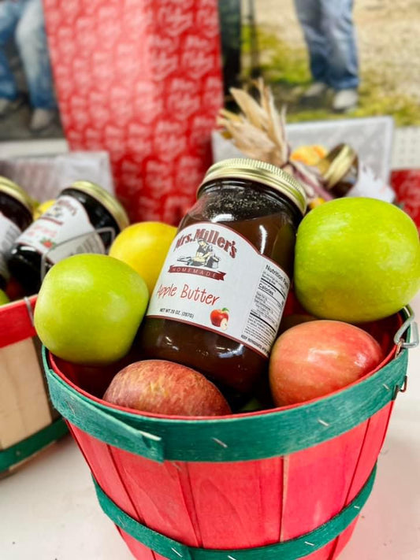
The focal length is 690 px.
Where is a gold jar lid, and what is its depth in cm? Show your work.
Position in the image: (259, 176)
Edge pixels: (213, 165), (304, 190)
Size in pixels = √((304 − 213)² + (190 − 165)²) = 94 px
True size ≈ 7.4 cm
Distance from the camera = focal length × true size ÷ size in pixels = 690 × 7.4 ÷ 94 = 54.3 cm
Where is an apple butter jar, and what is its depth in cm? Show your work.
Position in the image: (227, 274)
Edge pixels: (198, 370), (263, 162)
Size in pixels = √((263 − 198)² + (370 − 162)²) = 218 px
True size ≈ 15.8 cm
Distance from the camera = focal length × true size ÷ size in pixels = 690 × 15.8 ÷ 218 = 50.0 cm
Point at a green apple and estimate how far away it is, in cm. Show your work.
Position in the image: (90, 309)
Edge pixels: (49, 349), (131, 268)
Size in pixels = √((131 − 49)² + (349 − 268)²) = 115 px
True size ≈ 8.6 cm
Distance from the camera = focal length × true size ÷ size in pixels = 690 × 8.6 ÷ 115 = 51.6 cm
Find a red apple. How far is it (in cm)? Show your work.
Position in the image: (166, 390)
Edge pixels: (111, 382), (224, 399)
Size in pixels = √((224 − 111)² + (399 − 382)²) = 114 px
True size ≈ 7.7 cm
Distance from the camera = focal length × true size ÷ size in pixels = 690 × 7.7 ÷ 114 = 46.6 cm
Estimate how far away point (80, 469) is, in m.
0.641
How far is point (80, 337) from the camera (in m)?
0.504
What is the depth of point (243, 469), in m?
0.422
